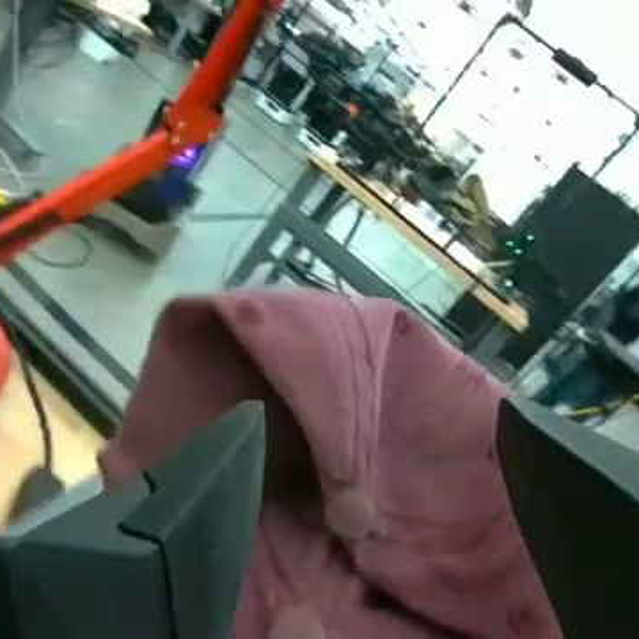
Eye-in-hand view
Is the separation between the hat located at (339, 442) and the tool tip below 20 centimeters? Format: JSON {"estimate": true}
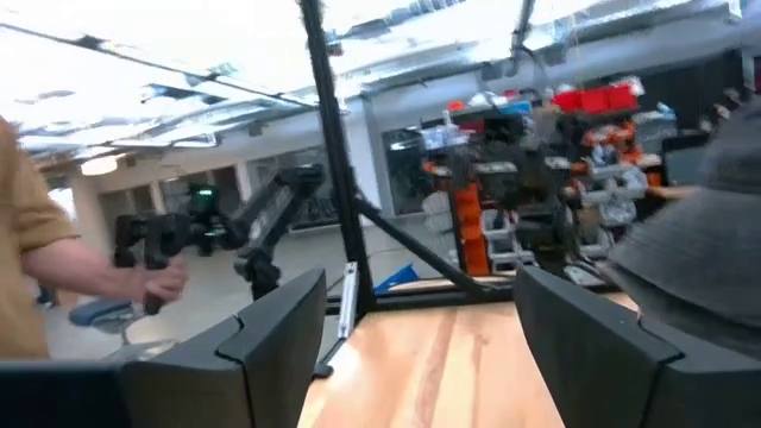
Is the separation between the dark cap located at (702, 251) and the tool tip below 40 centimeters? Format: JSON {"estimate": true}
